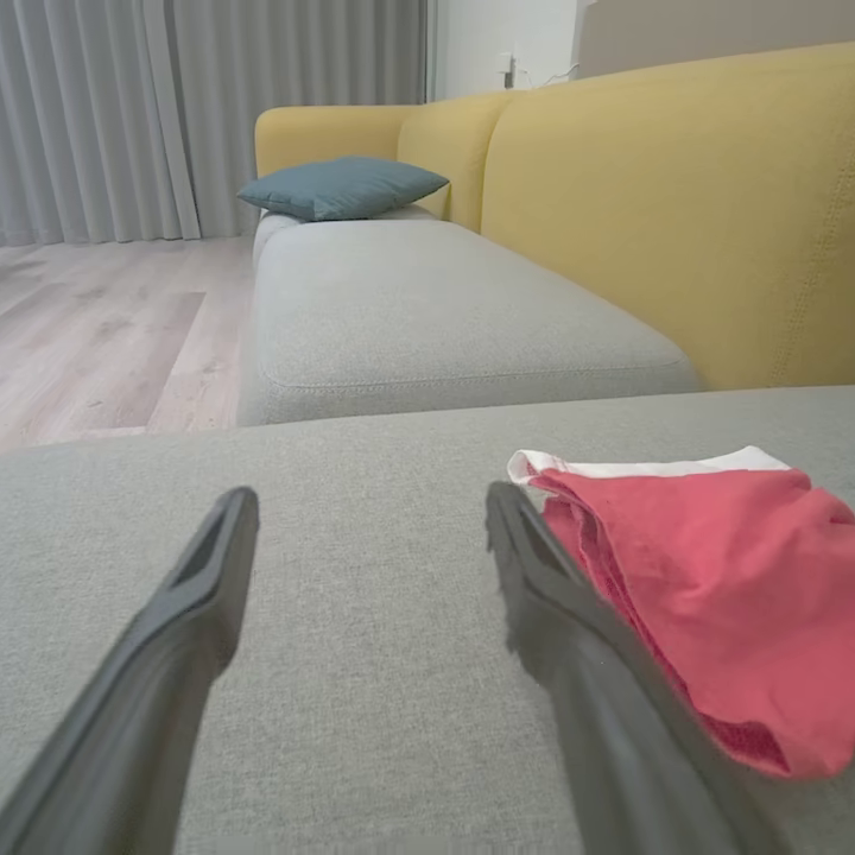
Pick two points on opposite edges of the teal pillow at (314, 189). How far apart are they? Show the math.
True size ≈ 65.3 cm
Edge pixels: (238, 194), (446, 182)
Apparent size = √((446 - 238)² + (194 - 182)²) = 208 px
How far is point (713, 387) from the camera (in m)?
0.741
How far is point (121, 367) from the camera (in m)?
1.619
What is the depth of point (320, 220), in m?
1.586
